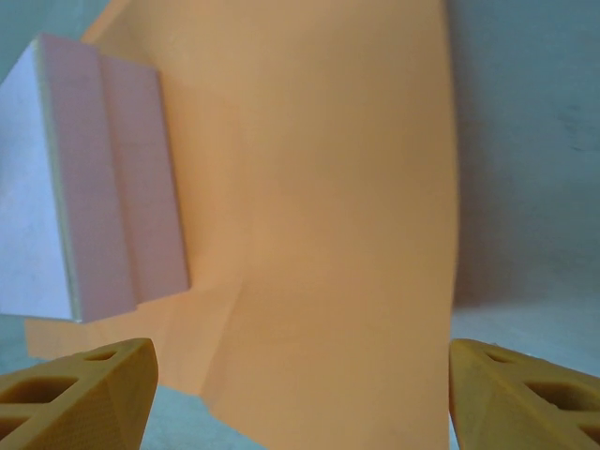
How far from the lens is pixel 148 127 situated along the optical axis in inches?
9.06

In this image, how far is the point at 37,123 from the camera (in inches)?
7.53

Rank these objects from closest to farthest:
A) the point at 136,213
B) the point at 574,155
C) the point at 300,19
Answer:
the point at 574,155, the point at 300,19, the point at 136,213

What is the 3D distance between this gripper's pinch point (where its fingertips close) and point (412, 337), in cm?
6.8

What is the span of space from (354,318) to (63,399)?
0.117 meters

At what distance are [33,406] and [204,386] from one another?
19.1 centimetres

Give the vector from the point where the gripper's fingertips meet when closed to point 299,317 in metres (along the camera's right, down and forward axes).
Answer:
(0.000, 0.013, 0.088)

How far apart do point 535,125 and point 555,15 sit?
0.032 m

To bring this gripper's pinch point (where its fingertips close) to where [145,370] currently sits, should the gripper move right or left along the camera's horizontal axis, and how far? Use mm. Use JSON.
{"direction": "left", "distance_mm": 37}

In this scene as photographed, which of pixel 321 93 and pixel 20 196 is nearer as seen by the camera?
pixel 321 93

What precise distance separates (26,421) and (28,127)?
195 millimetres

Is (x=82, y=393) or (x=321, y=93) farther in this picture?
(x=321, y=93)

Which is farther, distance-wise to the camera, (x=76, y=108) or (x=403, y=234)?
(x=76, y=108)

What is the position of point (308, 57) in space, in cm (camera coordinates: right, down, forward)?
(0.5, -7.5, 16.7)

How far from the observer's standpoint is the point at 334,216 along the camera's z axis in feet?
0.545

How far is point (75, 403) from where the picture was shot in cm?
6.3

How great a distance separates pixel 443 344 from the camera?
5.41 inches

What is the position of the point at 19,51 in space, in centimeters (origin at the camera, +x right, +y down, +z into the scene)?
(-30.9, -19.0, 40.6)

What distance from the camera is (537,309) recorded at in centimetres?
12.0

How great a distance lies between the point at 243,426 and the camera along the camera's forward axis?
0.217 meters

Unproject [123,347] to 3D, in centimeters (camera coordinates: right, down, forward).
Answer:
(-4.1, 2.9, 8.5)

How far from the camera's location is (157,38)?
24.0 cm

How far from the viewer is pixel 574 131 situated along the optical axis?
0.110 metres

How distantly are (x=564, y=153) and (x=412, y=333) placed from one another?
81 mm

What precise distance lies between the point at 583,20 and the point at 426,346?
0.117 m

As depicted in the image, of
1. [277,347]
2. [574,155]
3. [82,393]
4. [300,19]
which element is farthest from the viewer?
[277,347]

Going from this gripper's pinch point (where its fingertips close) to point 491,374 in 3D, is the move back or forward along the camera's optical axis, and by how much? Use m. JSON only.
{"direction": "back", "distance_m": 0.022}
